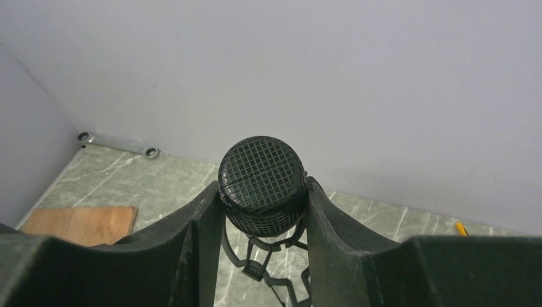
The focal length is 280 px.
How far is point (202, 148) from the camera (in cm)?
62.2
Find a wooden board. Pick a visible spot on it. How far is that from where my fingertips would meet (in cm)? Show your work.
Where the fingertips would meet: at (265, 187), depth ~ 14.9 cm
Wooden board: at (87, 226), depth ~ 56.2 cm
Forward = object depth - fingertip depth = 56.2 - 14.9 = 41.3 cm
Right of the fingertips ~ -38.0 cm
Down from the fingertips ~ 13.4 cm
Total distance = sqrt(forward**2 + right**2 + down**2) = sqrt(41.3**2 + (-38.0)**2 + 13.4**2) = 57.7 cm
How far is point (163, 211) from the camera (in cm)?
59.0
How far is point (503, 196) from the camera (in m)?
0.468
